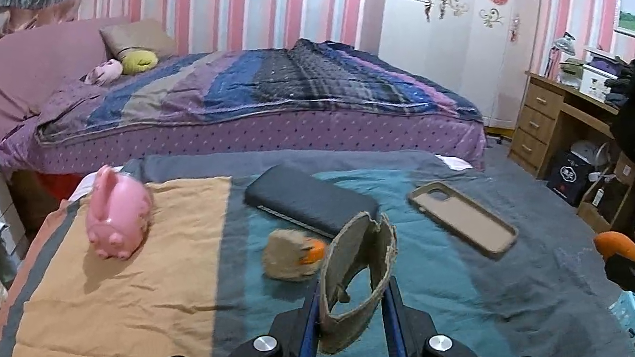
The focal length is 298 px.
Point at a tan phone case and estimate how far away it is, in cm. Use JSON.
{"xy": [463, 217], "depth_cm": 36.5}
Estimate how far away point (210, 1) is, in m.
1.90
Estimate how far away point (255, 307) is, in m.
0.23
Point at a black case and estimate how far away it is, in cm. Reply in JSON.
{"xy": [310, 201], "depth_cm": 33.9}
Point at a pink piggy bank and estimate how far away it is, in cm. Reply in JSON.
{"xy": [117, 212], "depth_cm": 22.3}
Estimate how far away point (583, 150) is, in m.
1.58
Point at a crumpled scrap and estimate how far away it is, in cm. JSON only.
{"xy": [289, 254], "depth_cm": 24.8}
